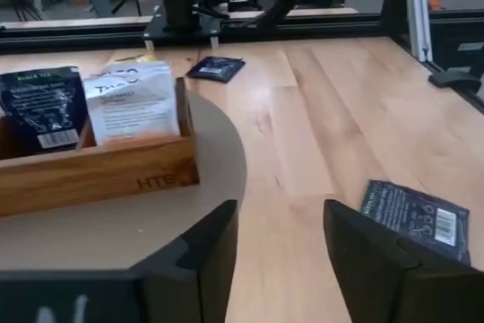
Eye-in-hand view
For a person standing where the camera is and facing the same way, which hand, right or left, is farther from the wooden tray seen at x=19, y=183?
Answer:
right
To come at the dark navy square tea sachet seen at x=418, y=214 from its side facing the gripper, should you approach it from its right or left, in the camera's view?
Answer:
left
